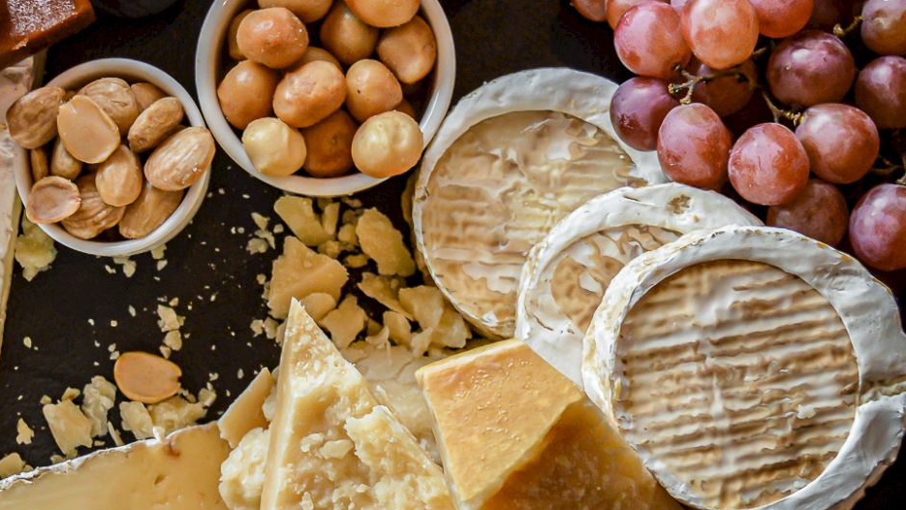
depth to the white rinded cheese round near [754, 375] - 396 millimeters
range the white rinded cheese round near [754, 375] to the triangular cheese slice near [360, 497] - 105 millimeters
